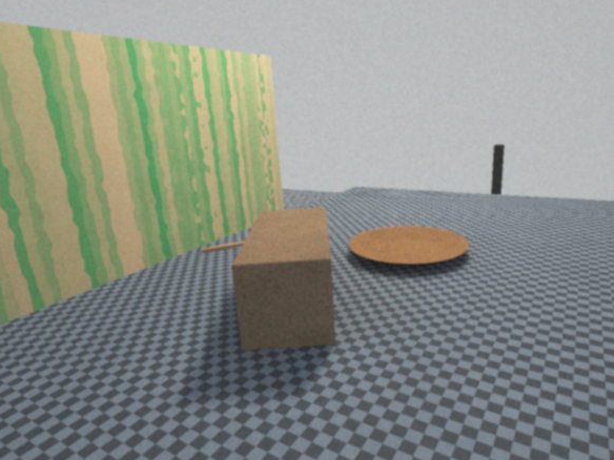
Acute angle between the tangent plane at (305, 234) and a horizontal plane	0 deg
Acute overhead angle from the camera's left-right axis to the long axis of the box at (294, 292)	89 deg
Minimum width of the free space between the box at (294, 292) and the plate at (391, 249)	35 millimetres
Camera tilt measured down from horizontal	16 deg
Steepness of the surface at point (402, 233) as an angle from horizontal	22 deg
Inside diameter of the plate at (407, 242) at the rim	154 millimetres
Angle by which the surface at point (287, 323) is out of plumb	0 deg
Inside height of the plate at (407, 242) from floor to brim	12 millimetres
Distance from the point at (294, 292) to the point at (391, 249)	264 millimetres
